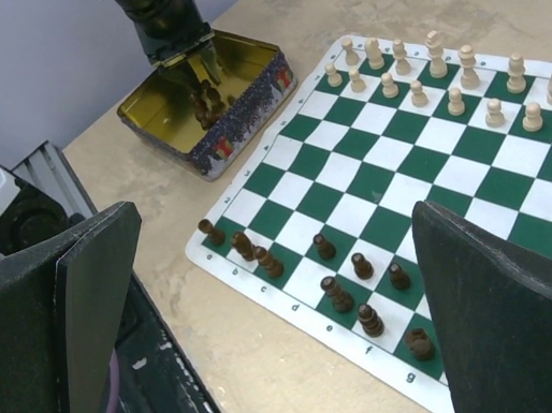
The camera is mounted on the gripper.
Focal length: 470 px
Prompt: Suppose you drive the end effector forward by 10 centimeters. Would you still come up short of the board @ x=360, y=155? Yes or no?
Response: Yes.

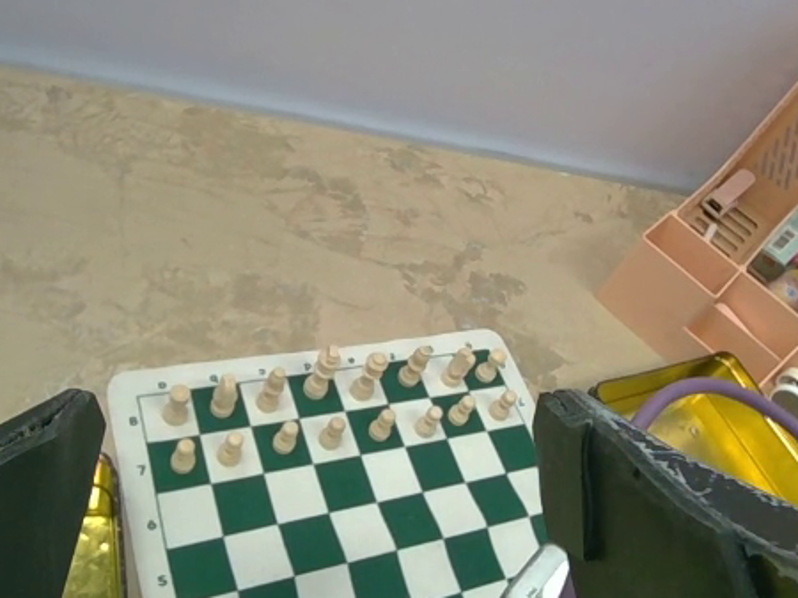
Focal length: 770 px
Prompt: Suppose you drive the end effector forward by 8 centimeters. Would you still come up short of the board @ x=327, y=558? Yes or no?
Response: Yes.

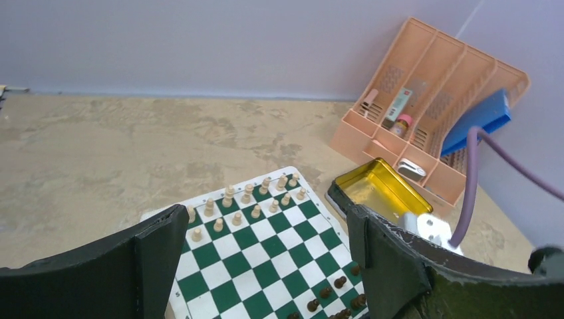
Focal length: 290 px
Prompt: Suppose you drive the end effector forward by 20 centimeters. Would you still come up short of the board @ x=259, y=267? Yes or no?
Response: No.

